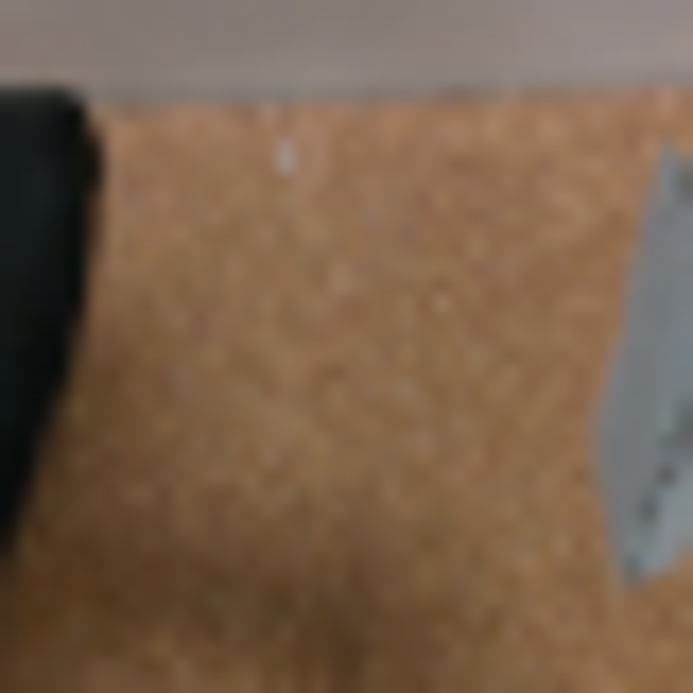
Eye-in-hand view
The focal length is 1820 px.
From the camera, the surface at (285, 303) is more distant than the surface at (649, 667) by 7.8 cm.
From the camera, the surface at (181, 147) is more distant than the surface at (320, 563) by 9.1 cm.
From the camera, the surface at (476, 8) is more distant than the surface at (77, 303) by 22.1 cm.
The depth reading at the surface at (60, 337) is 25.9 cm.
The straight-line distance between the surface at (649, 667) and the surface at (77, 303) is 17.2 cm.
